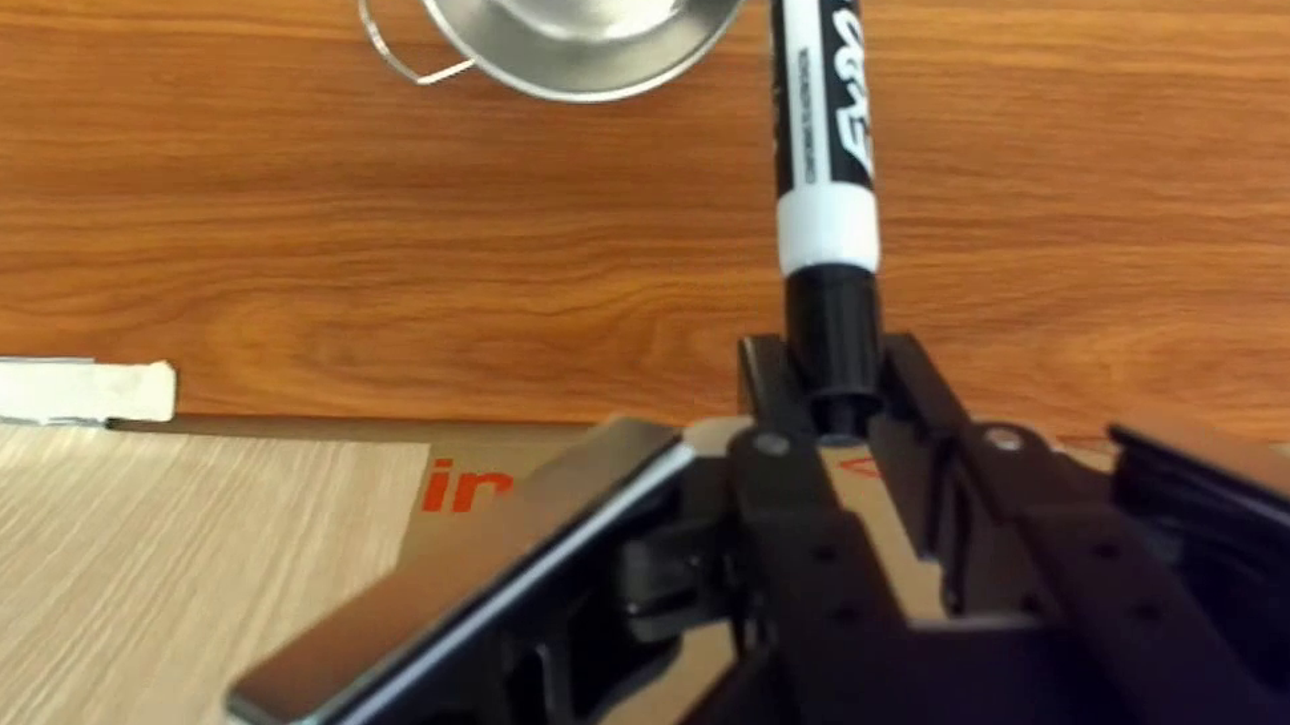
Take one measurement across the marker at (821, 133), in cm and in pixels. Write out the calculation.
Physical size ≈ 1.6 cm
Edge pixels: (776, 136), (869, 130)
Size in the image = √((869 - 776)² + (136 - 130)²) = 93 px
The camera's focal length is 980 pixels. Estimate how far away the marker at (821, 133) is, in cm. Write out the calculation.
Depth = focal length × physical size / size in the image = 980 × 1.6 / 93 = 16.9 cm
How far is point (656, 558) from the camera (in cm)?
10.7
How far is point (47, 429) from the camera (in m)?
0.389
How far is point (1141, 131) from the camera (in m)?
0.357
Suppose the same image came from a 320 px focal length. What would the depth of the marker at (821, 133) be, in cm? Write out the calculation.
Depth = focal length × physical size / size in the image = 320 × 1.6 / 93 = 5.5 cm
